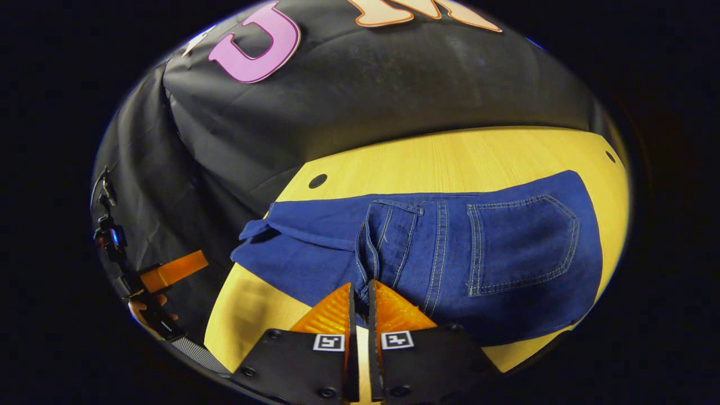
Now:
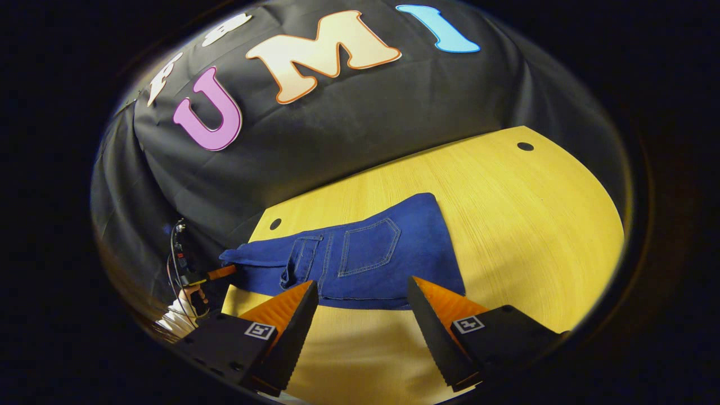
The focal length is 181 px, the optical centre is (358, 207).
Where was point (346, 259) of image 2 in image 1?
[481, 259]
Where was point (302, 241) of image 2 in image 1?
[384, 211]
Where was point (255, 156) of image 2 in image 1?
[308, 86]
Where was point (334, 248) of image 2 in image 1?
[454, 233]
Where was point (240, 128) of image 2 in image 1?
[294, 51]
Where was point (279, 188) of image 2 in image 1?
[334, 136]
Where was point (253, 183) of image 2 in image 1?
[297, 125]
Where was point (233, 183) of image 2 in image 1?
[269, 124]
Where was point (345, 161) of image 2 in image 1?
[439, 110]
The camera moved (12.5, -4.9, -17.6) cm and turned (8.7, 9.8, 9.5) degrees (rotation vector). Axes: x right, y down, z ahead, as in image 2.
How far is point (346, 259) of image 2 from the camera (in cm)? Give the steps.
Match in image 1: (481, 259)
Lens distortion: too large to triangulate
Estimated depth ≈ 32.2 cm
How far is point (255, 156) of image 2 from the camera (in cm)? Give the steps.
Match in image 1: (308, 86)
Lens distortion: too large to triangulate
Estimated depth ≈ 51.4 cm
